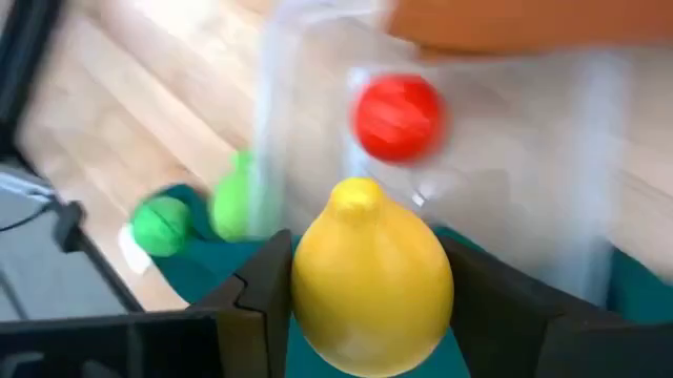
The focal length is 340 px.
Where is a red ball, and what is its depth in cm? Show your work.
Pixel: (398, 114)
Edges: (353, 118), (444, 118)
Span in pixels = 444 - 353 = 91 px
Physical span ~ 5.2 cm
Depth = focal length * physical span / span in pixels = 340 * 5.2 / 91 = 19.4 cm
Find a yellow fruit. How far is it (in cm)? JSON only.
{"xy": [372, 278], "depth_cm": 7.6}
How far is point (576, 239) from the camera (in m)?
0.194
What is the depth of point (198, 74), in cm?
31.5
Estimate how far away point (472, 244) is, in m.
0.213
